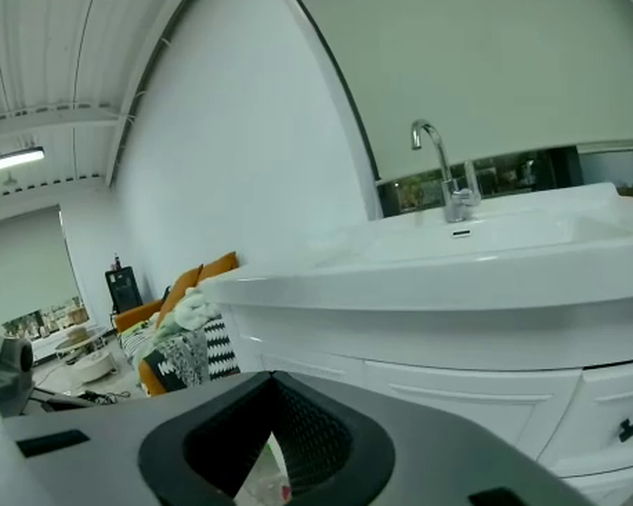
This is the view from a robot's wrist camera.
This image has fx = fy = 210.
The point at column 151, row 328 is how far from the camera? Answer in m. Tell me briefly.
The distance between the lens and the point at column 151, row 328 is 1.272 m.
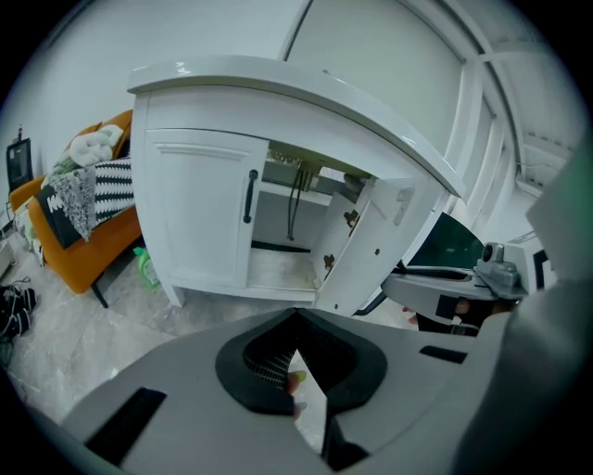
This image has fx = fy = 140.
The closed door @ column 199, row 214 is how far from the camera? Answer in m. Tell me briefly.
The distance between the lens and the closed door @ column 199, row 214 is 0.301 m.
